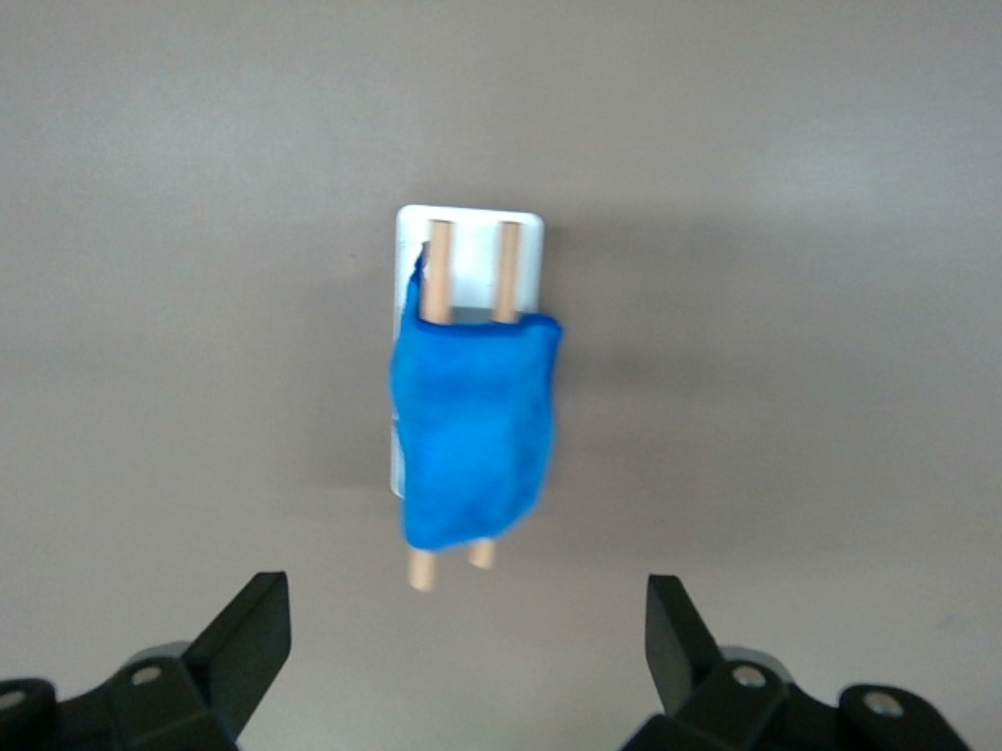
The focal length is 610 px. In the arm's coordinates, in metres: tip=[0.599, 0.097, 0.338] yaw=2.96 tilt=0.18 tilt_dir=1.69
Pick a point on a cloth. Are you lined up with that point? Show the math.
Cloth: pixel (472, 384)
Spot straight below the gripper: (470, 394)
Gap right in the image ≈ 0.002 m
Gap up in the image ≈ 0.006 m
Image right, in the arm's axes = (cos(yaw), sin(yaw)) = (cos(2.96), sin(2.96)) = (-0.984, 0.181)
Image up, in the arm's axes = (-sin(yaw), cos(yaw)) = (-0.181, -0.984)
Move = gap right × image right + gap up × image up = 0.002 × (-0.984, 0.181) + 0.006 × (-0.181, -0.984) = (-0.003, -0.006) m
Target = tip + move = (0.599, 0.097) + (-0.003, -0.006) = (0.596, 0.091) m
Length of the move = √((-0.003)² + (-0.006)²) = 0.007 m
Lined up (within 0.02 m)? 0.007 < 0.02, so yes
